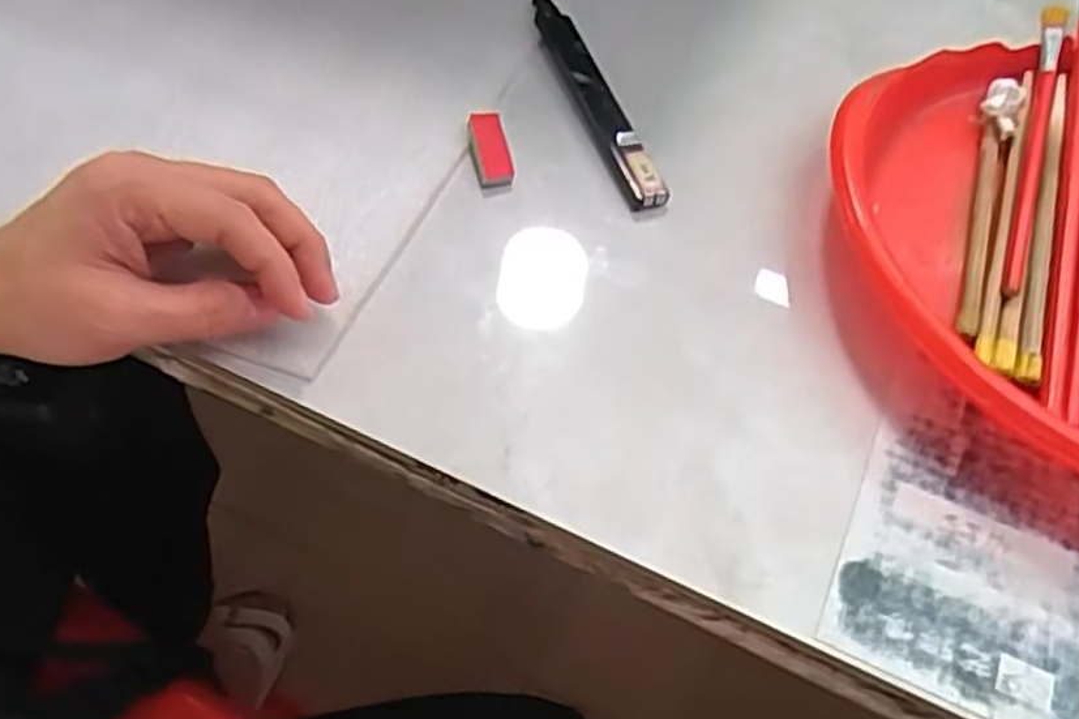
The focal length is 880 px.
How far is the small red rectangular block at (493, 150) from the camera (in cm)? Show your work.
Edge pixels: (478, 111), (500, 188)
True span ≈ 3.3 cm
Span in pixels = √((500 − 478)² + (188 − 111)²) = 80 px
Distance from the camera = focal length × true span ÷ span in pixels = 880 × 3.3 ÷ 80 = 36.3 cm
